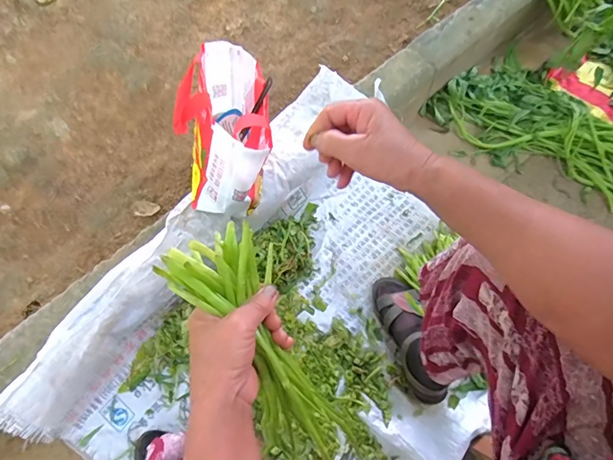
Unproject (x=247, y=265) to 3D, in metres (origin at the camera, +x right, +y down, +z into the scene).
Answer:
(-0.051, 0.030, 0.362)

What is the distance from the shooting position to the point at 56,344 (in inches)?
25.65

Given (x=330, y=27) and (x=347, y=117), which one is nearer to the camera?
(x=347, y=117)

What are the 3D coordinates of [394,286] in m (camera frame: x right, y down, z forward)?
(0.174, 0.111, 0.833)

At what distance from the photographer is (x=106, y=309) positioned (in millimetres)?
691

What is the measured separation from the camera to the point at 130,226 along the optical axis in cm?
81.4

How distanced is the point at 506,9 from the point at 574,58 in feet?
0.686

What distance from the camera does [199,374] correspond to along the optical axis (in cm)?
31.8

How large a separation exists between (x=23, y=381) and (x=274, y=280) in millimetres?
433

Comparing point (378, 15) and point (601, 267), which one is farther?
point (378, 15)

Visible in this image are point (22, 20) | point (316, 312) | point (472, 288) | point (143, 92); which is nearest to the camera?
point (472, 288)

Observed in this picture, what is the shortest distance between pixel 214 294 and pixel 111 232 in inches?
21.89

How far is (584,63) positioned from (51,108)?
129.9 centimetres

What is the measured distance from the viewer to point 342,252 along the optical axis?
0.885m

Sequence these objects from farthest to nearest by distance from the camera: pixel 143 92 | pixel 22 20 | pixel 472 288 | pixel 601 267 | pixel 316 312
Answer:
pixel 22 20 → pixel 143 92 → pixel 316 312 → pixel 472 288 → pixel 601 267

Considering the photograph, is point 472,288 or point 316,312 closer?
point 472,288

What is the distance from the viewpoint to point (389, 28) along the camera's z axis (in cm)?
105.8

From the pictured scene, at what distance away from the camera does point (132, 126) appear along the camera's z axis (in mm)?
923

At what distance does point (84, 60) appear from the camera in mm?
988

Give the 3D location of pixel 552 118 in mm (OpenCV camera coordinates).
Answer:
(570, -259, 980)

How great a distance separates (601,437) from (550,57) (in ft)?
3.486

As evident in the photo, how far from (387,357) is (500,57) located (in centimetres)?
82.7

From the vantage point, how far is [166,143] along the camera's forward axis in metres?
0.894
